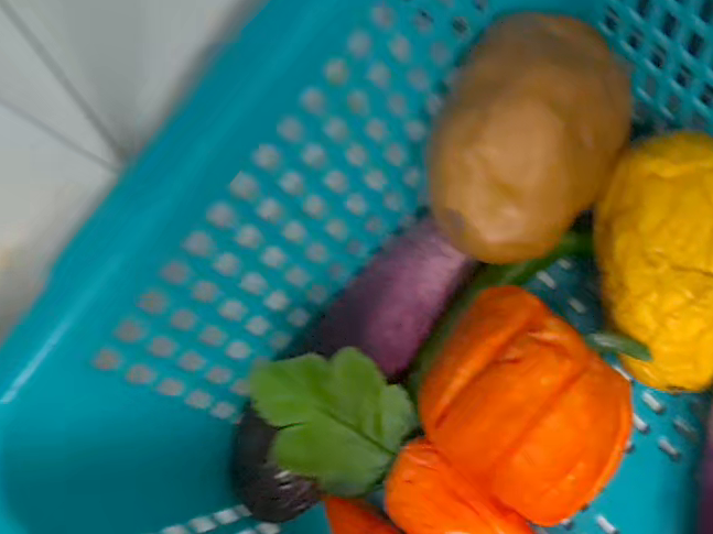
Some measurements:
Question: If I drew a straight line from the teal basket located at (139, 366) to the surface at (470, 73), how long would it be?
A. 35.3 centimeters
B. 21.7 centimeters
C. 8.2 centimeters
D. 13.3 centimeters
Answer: D

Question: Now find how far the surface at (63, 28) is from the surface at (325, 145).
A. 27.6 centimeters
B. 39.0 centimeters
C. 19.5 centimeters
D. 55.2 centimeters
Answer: C

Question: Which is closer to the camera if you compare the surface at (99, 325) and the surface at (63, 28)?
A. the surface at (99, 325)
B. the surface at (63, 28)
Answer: A

